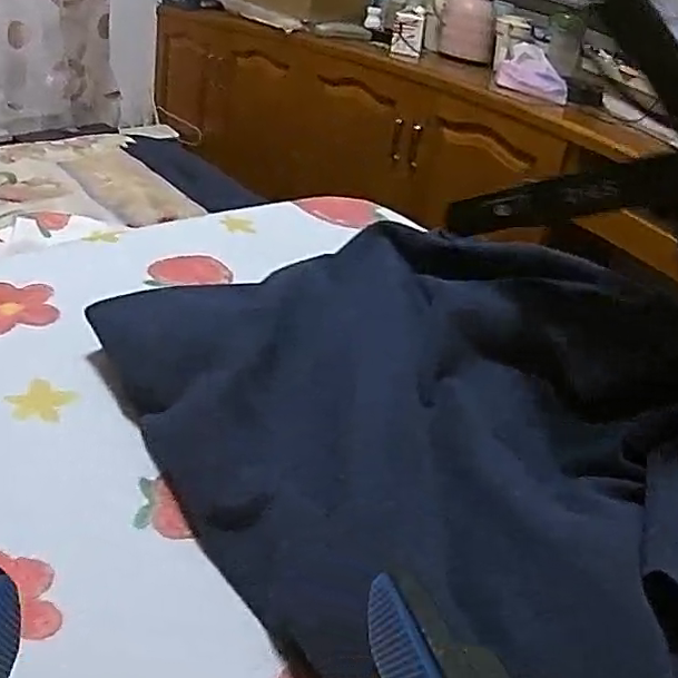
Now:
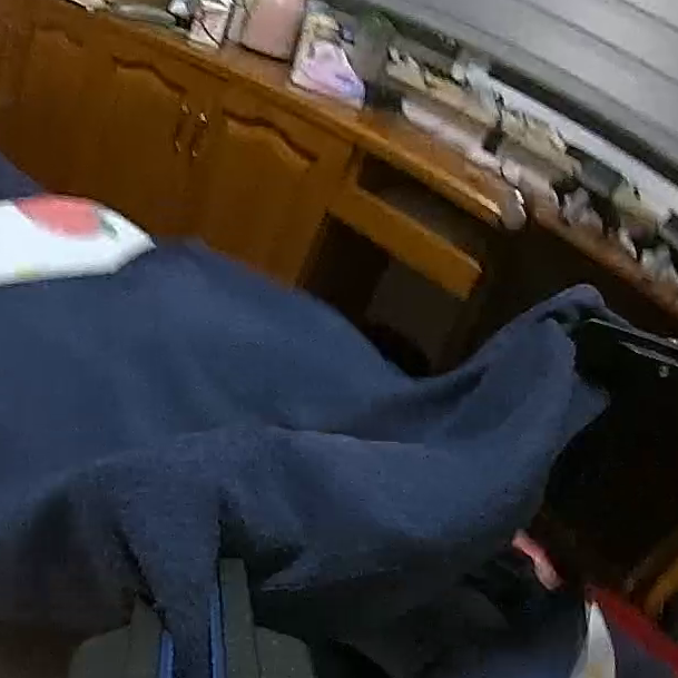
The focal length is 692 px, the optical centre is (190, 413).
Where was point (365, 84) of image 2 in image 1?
[566, 80]
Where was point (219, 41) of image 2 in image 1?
[419, 51]
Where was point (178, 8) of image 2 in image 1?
[373, 22]
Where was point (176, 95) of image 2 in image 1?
[388, 108]
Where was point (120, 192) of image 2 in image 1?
hidden
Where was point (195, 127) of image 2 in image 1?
[411, 138]
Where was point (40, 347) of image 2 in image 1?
[373, 316]
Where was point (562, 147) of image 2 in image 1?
out of view
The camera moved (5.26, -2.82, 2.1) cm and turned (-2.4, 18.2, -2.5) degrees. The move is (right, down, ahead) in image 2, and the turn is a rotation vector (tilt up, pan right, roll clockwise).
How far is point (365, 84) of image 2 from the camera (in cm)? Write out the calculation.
In image 1: (566, 80)
Lens distortion: too large to triangulate
Depth by eye ≈ 141.2 cm
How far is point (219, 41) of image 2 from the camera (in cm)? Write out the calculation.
In image 1: (419, 51)
Lens distortion: too large to triangulate
Depth by eye ≈ 148.5 cm
